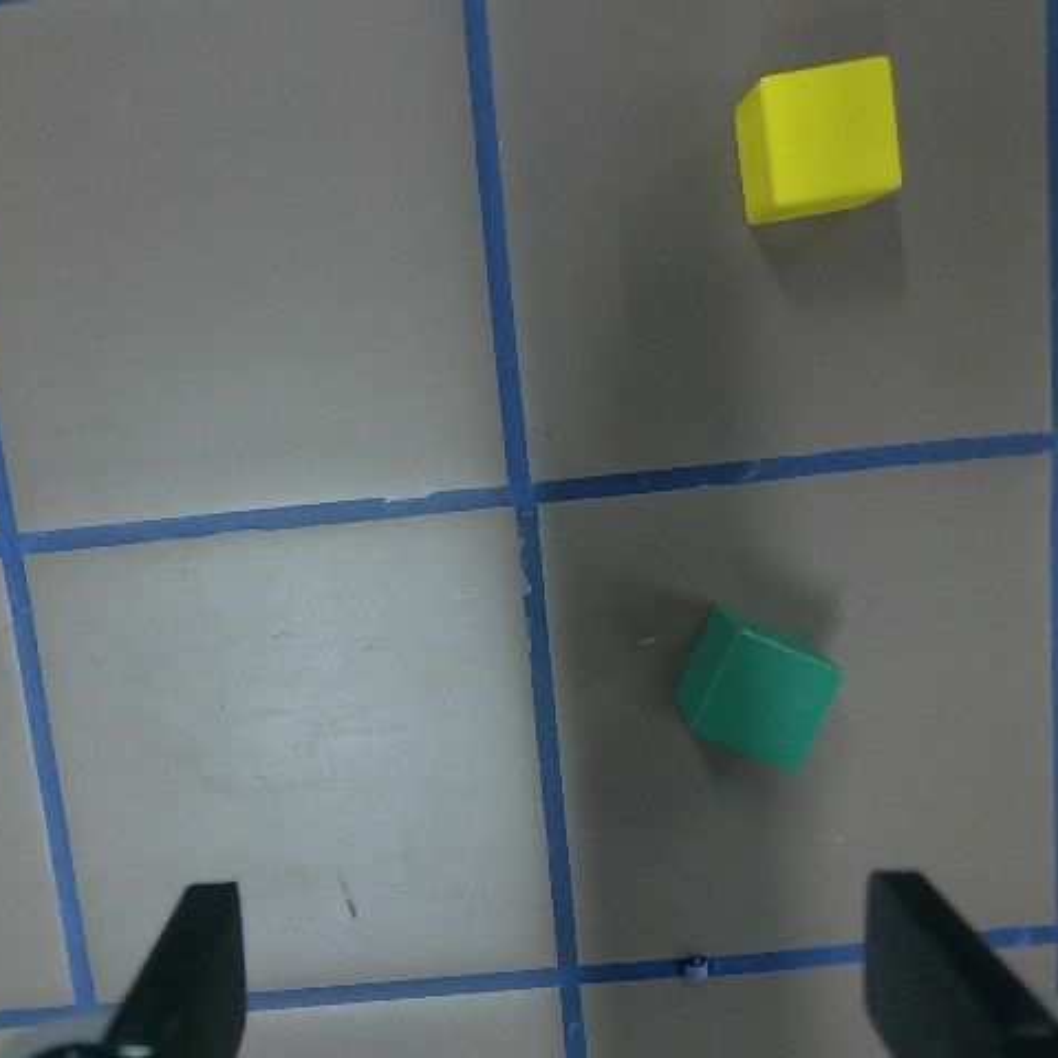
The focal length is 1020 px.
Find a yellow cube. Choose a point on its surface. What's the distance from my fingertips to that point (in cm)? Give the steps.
Where the fingertips would meet: at (546, 899), depth ≈ 16.0 cm
Yellow cube: at (816, 131), depth ≈ 39.1 cm
Forward = object depth - fingertip depth = 39.1 - 16.0 = 23.1 cm
Right of the fingertips ≈ 12.1 cm
Down from the fingertips ≈ -21.1 cm
Total distance = √(forward² + right² + down²) = √(23.1² + 12.1² + (-21.1)²) = 33.5 cm
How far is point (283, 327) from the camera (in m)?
0.46
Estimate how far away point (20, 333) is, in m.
0.46
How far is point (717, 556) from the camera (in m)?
0.47
